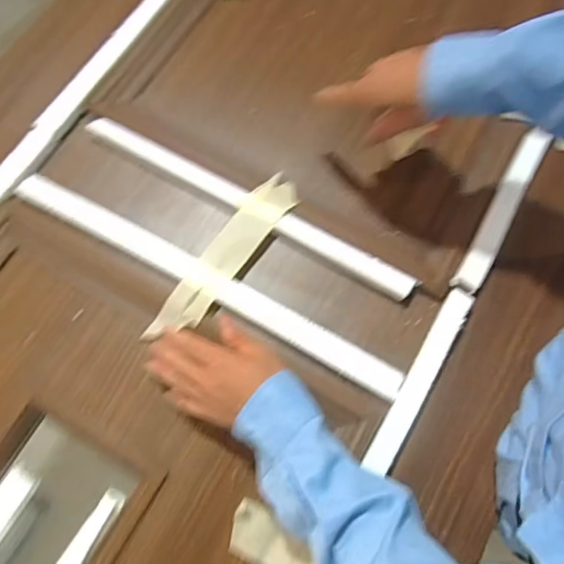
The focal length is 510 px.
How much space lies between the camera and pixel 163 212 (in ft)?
2.082

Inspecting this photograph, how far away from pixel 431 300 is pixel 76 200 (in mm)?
445

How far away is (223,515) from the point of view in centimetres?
54.3

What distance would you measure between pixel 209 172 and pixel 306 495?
399mm

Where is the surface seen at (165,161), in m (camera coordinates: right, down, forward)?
(-0.147, -0.152, 0.647)

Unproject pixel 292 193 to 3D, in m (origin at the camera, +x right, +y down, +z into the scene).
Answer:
(0.014, -0.111, 0.642)

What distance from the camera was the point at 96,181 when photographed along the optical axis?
2.095ft

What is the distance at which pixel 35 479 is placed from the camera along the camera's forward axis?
0.546m

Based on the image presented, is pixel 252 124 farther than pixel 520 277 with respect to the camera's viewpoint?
Yes

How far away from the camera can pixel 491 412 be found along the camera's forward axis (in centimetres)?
56.6

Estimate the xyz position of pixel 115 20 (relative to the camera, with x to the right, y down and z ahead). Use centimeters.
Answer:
(-23.5, -36.9, 72.1)

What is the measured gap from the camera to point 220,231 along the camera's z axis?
2.061 feet

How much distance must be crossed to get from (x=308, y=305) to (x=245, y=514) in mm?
236

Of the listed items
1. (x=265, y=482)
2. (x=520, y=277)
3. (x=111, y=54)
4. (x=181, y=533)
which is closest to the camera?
(x=265, y=482)

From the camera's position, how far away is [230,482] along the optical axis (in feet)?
1.801

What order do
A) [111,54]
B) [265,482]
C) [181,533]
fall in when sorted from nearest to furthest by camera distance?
[265,482] < [181,533] < [111,54]

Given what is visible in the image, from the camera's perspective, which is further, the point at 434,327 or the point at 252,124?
the point at 252,124

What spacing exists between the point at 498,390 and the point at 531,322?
9.1 cm

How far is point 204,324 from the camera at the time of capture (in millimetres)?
585

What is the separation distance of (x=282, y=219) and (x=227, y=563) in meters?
0.381

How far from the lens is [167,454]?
553 mm

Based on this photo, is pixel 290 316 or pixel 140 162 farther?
pixel 140 162

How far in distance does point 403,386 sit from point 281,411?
0.548 ft
